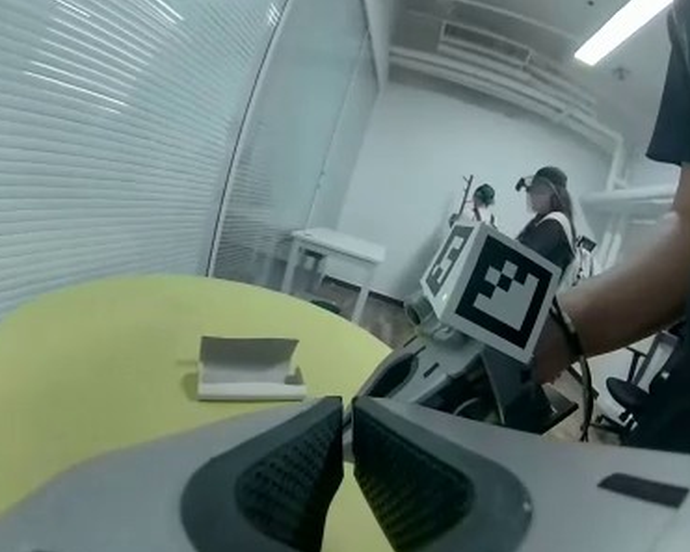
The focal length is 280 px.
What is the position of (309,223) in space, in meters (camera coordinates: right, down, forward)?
(-0.271, -0.399, 2.112)

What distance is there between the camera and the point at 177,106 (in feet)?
2.009

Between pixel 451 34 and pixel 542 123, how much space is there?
1.472 m

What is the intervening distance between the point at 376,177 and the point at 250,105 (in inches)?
89.89

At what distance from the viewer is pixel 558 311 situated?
0.179m

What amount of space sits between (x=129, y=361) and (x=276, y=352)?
234 millimetres

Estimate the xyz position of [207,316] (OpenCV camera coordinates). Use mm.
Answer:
(-295, 90, 566)

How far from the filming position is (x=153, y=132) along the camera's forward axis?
57.9 centimetres

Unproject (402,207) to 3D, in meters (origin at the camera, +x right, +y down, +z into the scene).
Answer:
(0.638, -0.760, 3.007)

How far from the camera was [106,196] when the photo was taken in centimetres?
52.4

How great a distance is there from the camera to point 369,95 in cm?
247.5

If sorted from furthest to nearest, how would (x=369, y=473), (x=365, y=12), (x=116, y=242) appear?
(x=365, y=12) → (x=116, y=242) → (x=369, y=473)

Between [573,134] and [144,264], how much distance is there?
407.2cm

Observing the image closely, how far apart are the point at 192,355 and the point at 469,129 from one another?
334.3 centimetres

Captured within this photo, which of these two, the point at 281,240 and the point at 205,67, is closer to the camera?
the point at 205,67

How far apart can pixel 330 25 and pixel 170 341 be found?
1614mm

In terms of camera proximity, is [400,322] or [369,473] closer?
[369,473]

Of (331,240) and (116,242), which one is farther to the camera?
(331,240)

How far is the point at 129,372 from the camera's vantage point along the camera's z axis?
0.338m

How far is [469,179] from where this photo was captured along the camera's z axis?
283.2cm

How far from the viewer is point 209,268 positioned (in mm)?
1024

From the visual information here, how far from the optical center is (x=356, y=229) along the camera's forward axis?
3127 millimetres

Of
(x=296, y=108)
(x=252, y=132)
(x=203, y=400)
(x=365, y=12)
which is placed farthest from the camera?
(x=365, y=12)
